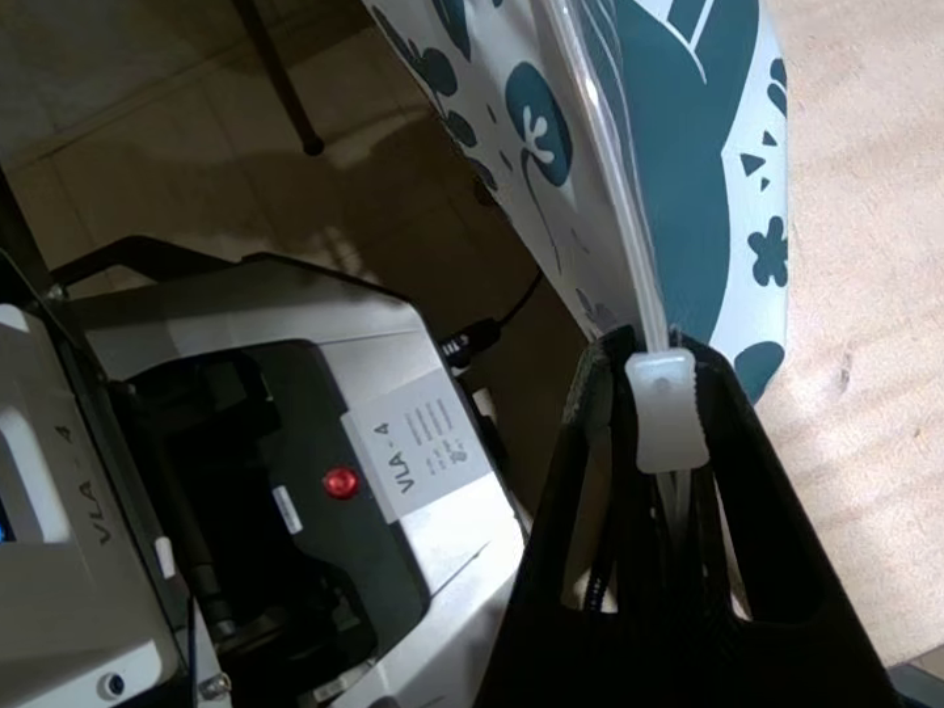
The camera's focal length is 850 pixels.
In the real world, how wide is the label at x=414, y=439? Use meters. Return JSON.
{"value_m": 0.096}
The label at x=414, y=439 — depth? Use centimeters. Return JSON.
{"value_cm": 72.0}
